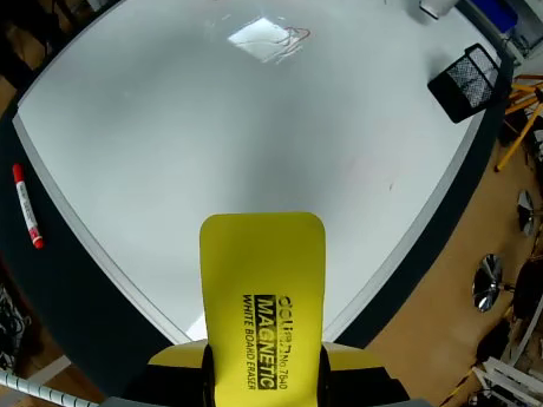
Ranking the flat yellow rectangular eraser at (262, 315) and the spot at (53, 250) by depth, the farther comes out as the spot at (53, 250).
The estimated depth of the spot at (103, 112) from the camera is 23.9 centimetres.
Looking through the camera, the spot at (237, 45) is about 26.3 centimetres away.
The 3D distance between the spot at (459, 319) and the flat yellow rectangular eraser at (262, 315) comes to 35.2 centimetres.
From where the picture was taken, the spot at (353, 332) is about 23.3 centimetres away.
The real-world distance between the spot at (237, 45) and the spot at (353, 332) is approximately 36.1 centimetres.
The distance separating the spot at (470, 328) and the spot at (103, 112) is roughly 59.6 centimetres.
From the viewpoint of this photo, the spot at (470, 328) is 25.7 centimetres away.
